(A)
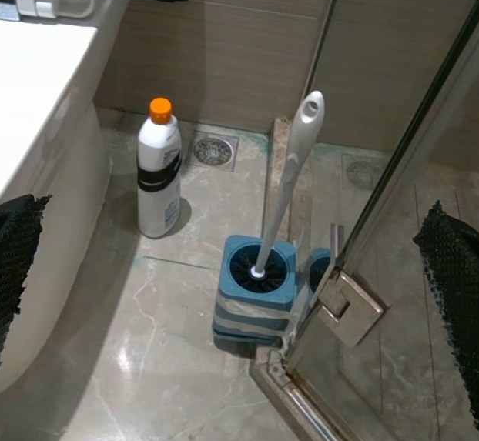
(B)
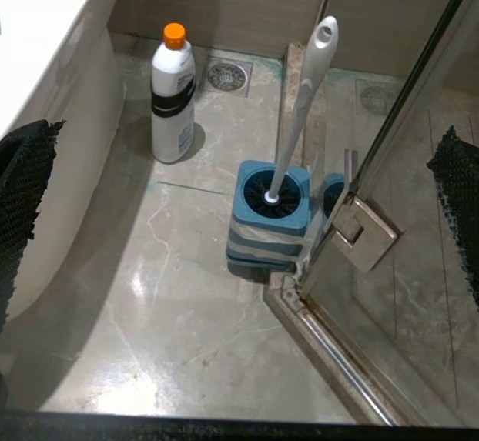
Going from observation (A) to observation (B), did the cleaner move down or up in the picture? up
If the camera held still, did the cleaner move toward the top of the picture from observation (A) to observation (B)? yes
